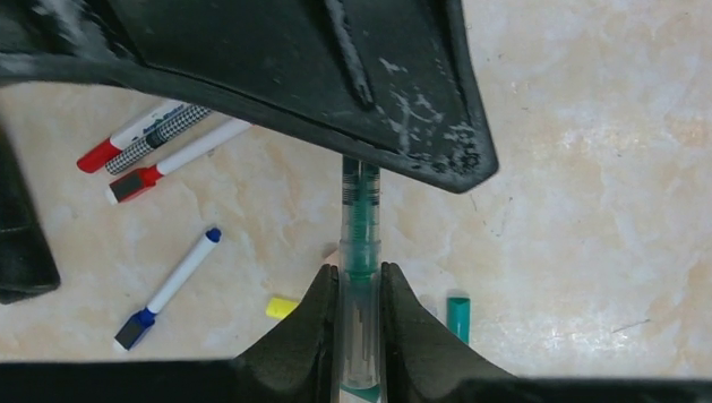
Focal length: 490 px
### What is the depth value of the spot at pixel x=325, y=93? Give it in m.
0.094 metres

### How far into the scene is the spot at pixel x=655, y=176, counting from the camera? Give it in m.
0.251 metres

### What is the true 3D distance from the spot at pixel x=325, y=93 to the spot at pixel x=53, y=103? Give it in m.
0.296 metres

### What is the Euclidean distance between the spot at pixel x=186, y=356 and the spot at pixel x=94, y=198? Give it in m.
0.120 metres

